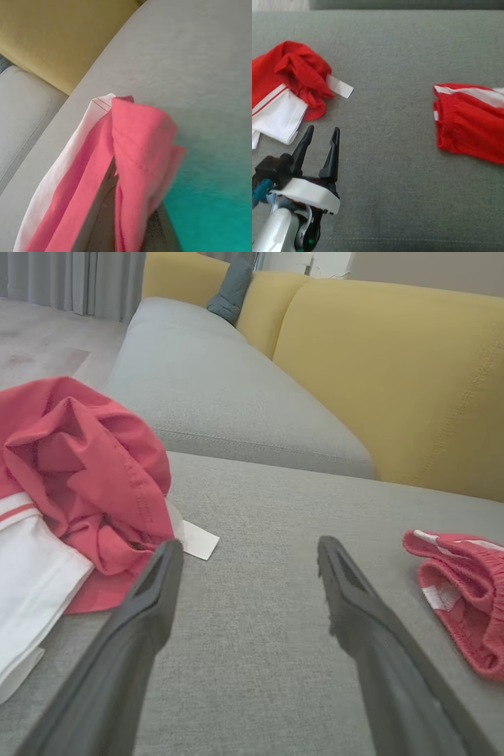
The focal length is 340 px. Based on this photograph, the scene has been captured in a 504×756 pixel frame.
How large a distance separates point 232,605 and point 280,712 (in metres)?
0.072

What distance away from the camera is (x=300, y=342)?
50.83 inches

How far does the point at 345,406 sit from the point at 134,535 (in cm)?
83.3

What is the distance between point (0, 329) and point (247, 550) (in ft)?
8.361

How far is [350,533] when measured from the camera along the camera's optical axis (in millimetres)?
337

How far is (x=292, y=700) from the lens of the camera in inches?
7.26

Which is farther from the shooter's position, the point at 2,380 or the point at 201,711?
the point at 2,380

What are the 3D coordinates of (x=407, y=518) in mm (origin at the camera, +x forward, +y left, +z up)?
(400, -182, -17)

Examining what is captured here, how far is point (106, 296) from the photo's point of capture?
3.106 m

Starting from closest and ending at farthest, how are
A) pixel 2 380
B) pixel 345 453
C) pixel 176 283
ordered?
pixel 345 453 → pixel 2 380 → pixel 176 283

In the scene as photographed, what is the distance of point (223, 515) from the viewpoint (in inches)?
12.21

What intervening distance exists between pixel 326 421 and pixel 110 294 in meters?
3.231

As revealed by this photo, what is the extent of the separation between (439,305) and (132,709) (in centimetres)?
89.1

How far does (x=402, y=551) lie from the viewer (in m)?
0.334

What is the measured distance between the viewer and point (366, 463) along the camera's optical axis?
28.94 inches

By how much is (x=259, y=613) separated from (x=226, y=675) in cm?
5.0

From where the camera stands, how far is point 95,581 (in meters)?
0.207

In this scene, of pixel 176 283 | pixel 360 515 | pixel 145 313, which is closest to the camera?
pixel 360 515

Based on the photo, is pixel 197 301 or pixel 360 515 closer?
pixel 360 515

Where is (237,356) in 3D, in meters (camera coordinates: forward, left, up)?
(1.099, 0.045, 0.466)

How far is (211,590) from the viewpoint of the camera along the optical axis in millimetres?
231

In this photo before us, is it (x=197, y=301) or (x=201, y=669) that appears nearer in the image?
(x=201, y=669)

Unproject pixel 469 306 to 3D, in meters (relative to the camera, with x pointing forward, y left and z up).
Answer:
(0.649, -0.412, 0.375)
